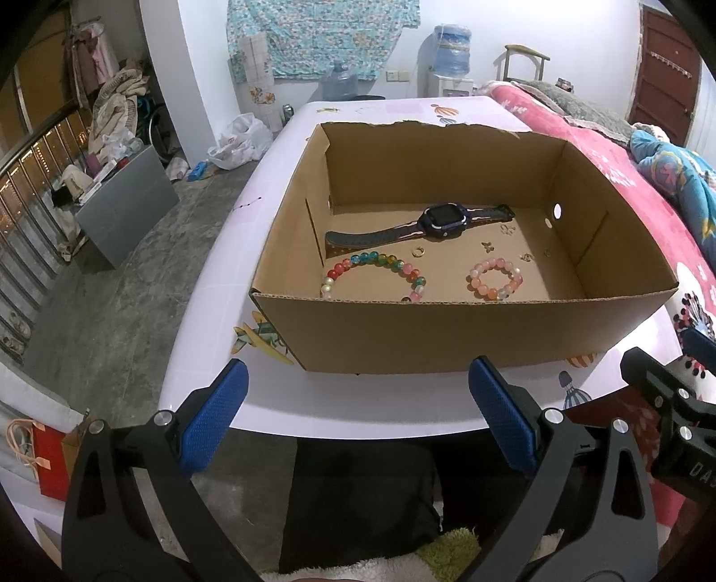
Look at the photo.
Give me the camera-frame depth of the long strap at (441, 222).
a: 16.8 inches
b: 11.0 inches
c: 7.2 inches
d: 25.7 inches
b: 11.0 inches
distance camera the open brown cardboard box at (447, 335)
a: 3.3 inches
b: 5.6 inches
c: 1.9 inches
b: 5.6 inches
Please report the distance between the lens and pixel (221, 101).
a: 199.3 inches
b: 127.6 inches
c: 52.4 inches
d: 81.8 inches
c: 52.4 inches
